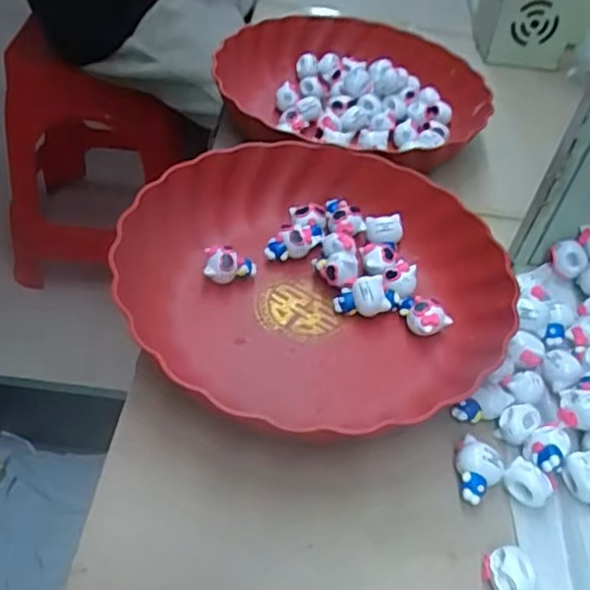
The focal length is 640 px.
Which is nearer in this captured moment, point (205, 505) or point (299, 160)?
point (205, 505)

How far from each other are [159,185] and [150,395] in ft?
0.497

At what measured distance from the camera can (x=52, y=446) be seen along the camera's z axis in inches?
43.14

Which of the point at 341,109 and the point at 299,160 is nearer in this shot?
the point at 299,160

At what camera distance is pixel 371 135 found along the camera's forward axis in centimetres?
55.9

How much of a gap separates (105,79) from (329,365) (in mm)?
799

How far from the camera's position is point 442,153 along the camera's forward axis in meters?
0.514

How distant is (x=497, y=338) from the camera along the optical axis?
1.249 ft

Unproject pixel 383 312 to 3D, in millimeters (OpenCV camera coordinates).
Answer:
(59, 12, 429)

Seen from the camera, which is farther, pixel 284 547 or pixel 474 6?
pixel 474 6

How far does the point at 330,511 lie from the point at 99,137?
1.387 metres

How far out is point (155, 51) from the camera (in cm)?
96.9

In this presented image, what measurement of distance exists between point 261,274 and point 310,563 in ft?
0.654

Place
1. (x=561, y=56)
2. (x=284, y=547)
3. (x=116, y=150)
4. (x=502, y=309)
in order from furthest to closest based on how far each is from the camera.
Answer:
(x=116, y=150)
(x=561, y=56)
(x=502, y=309)
(x=284, y=547)

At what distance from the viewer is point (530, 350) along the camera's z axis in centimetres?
39.2

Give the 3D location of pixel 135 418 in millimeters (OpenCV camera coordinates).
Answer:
(-87, 67, 346)

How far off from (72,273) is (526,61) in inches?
40.75

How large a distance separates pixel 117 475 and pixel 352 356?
161 millimetres

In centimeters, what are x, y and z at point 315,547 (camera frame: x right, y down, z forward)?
(1.0, 12.6, 31.7)

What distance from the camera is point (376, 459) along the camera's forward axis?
35.5cm

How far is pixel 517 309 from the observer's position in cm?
39.3

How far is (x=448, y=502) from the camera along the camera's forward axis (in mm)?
342

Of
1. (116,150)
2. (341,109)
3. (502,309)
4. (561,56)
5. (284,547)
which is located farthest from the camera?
(116,150)
